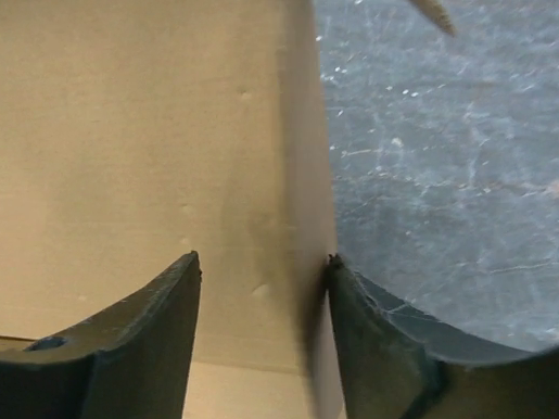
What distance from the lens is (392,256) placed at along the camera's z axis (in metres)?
0.31

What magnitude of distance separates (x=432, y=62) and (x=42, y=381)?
0.38m

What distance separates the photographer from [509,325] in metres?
0.28

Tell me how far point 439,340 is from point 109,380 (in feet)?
0.18

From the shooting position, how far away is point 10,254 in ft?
0.71

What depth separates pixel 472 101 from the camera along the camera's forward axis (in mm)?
341

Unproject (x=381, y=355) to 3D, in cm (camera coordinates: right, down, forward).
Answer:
(2.0, 2.8, 8.1)

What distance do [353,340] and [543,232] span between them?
0.847 ft

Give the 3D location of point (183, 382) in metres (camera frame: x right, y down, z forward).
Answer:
(-0.026, 0.048, 0.116)

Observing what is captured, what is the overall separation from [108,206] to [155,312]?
11.8 cm

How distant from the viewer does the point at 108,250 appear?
0.20 m

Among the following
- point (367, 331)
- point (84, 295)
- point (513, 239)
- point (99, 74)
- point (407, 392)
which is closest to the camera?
point (407, 392)

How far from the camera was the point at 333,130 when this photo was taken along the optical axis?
34.9 centimetres

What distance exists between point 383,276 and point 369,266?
0.039 ft

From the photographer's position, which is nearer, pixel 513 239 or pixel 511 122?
pixel 513 239

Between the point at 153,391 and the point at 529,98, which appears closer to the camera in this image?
the point at 153,391

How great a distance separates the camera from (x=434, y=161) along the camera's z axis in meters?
0.33

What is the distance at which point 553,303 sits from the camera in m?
0.29

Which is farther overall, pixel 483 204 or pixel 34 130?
pixel 483 204

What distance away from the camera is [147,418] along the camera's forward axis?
8.0 centimetres

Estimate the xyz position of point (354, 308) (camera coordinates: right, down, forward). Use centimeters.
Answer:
(1.8, 2.4, 10.4)

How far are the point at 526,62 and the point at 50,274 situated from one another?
37.6 cm

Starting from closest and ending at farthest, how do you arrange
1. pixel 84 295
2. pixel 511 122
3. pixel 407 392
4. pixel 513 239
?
1. pixel 407 392
2. pixel 84 295
3. pixel 513 239
4. pixel 511 122
